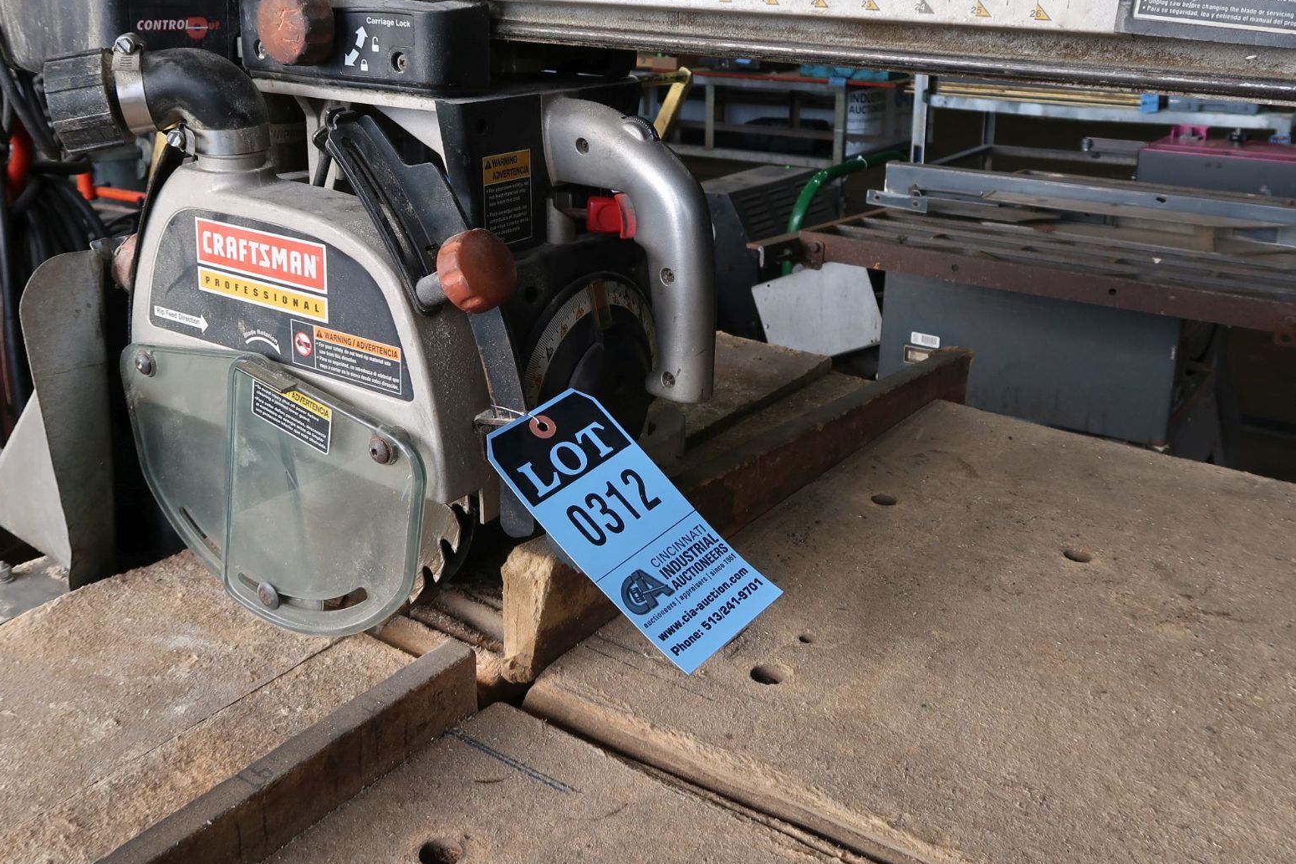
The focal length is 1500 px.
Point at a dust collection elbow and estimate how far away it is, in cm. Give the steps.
Location: (155, 99)
Edges: (44, 89), (269, 111)
Apparent size = √((269 - 44)² + (111 - 89)²) = 226 px
Physical size ≈ 14.8 cm
Distance from the camera = focal length × physical size / apparent size = 1500 × 14.8 / 226 = 98.2 cm
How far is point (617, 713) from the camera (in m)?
0.888
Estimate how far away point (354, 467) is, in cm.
95.3
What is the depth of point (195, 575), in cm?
106.5
